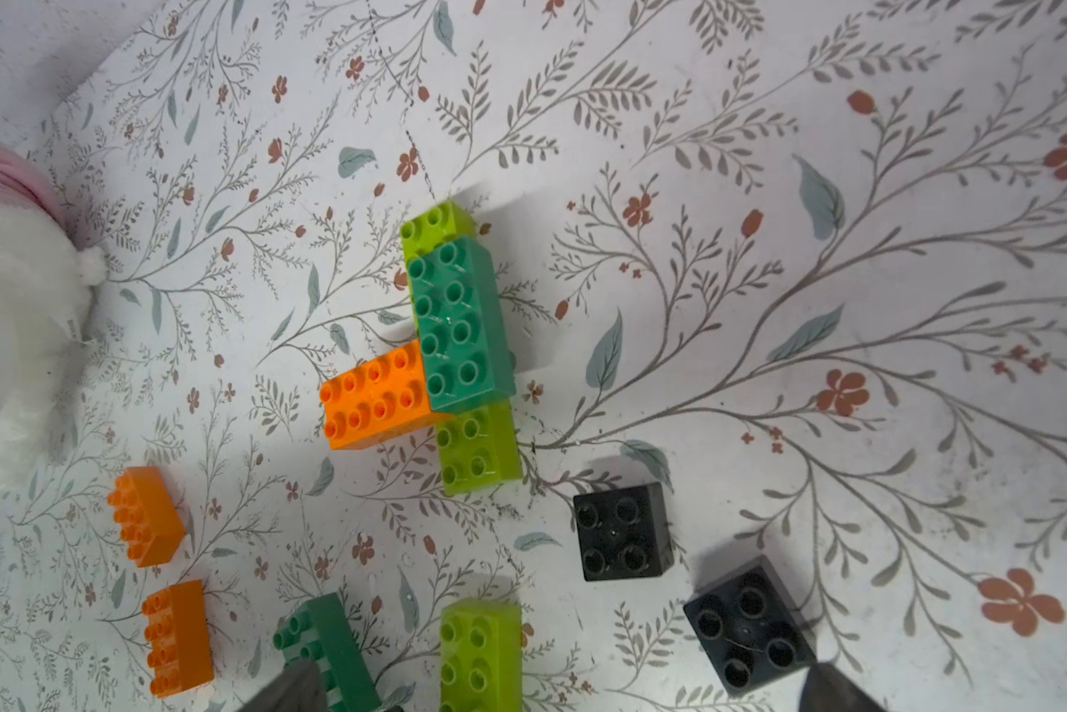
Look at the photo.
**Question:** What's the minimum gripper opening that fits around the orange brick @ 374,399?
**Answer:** 3.4 centimeters

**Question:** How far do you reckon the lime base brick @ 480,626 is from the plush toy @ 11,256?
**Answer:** 46.7 centimeters

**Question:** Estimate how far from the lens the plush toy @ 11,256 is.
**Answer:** 37.4 centimeters

